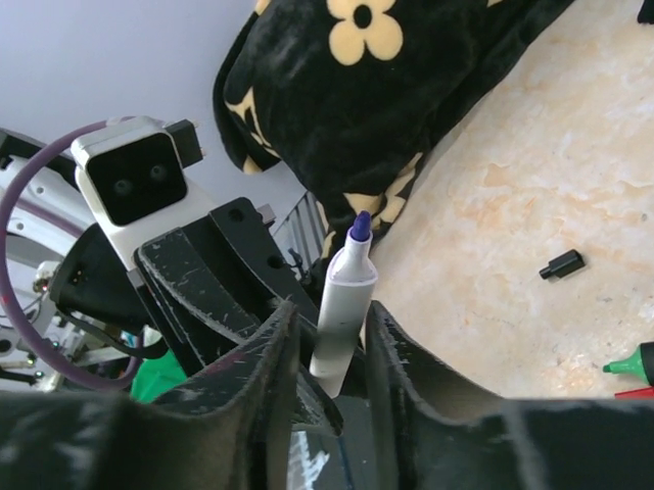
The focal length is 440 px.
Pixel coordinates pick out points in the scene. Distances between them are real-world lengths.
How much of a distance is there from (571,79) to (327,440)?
0.463m

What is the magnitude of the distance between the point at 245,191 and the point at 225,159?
73 millimetres

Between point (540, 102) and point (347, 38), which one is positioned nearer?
point (540, 102)

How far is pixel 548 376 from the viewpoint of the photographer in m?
0.327

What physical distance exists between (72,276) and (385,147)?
1.247 ft

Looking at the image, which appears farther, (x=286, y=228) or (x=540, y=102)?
(x=286, y=228)

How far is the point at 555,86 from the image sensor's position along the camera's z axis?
44.9 cm

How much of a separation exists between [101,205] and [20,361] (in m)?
3.077

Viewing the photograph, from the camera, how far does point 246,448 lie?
61mm

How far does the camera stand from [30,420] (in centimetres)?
3.4

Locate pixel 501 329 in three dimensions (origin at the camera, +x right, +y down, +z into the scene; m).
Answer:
(0.153, 0.074, 0.379)

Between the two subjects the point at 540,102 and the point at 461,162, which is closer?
the point at 540,102

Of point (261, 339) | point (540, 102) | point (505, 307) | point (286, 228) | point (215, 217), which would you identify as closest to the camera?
point (261, 339)

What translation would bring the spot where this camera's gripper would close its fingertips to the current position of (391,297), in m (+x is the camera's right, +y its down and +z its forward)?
(0.075, 0.041, 0.373)

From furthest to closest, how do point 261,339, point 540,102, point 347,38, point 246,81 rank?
point 246,81 → point 347,38 → point 540,102 → point 261,339

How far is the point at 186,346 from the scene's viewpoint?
0.216 metres

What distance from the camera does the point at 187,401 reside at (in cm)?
6.9

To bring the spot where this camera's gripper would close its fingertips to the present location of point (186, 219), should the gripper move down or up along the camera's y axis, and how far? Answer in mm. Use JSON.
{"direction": "up", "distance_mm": 35}

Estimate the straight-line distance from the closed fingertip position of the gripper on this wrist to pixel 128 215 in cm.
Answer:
13.0

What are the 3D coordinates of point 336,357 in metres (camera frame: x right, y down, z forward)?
(0.003, 0.037, 0.143)

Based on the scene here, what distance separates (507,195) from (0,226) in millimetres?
410

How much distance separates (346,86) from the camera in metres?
0.524

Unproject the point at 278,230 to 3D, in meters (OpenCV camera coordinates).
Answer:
(-0.098, -0.030, 0.913)

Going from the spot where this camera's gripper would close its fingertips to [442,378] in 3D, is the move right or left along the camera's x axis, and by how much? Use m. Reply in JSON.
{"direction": "right", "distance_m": 0.020}

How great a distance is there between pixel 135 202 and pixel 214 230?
4.2cm

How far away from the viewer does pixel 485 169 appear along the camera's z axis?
482 millimetres

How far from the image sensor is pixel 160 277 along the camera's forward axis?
7.67 inches
